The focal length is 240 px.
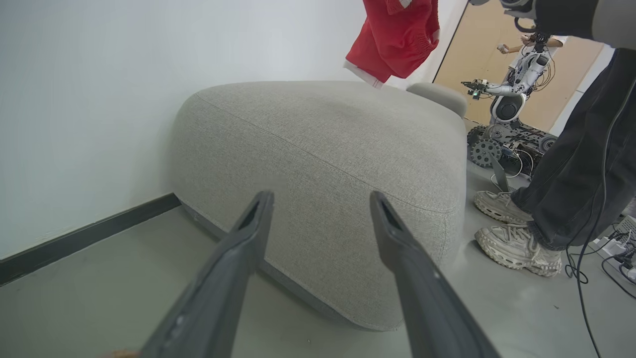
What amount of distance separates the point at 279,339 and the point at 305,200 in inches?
10.98

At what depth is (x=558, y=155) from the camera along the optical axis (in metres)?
0.74

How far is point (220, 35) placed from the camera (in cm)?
48.9

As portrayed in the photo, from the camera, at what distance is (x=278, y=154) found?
357 millimetres

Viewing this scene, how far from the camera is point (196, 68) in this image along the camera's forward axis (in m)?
0.48

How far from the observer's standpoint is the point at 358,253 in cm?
33.2

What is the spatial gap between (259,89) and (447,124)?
52.5 centimetres

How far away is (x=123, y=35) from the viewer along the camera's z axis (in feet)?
1.17

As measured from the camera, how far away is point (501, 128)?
1516mm

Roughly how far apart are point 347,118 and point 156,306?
1.550 ft

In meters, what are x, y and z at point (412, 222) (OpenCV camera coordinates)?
(0.120, 0.040, 0.309)

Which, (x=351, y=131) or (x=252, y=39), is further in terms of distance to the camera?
(x=252, y=39)

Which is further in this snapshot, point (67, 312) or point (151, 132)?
point (151, 132)

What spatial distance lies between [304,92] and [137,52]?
303 mm

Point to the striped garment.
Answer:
(395, 40)

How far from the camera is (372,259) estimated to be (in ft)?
1.07

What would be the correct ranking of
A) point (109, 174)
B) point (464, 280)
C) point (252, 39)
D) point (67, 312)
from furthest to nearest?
point (464, 280) → point (252, 39) → point (109, 174) → point (67, 312)

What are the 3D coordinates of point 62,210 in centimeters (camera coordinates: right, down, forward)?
(-46.5, 3.4, 40.8)
